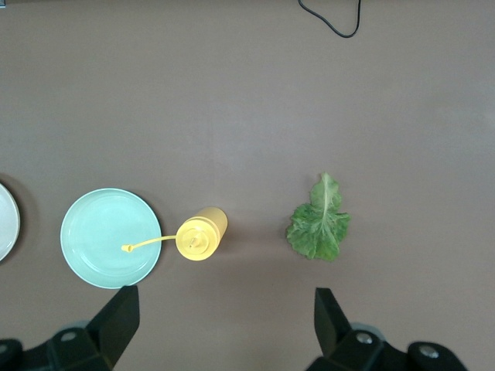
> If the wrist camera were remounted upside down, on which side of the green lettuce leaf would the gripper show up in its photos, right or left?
right
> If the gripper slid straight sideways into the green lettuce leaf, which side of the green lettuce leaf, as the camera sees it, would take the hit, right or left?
left
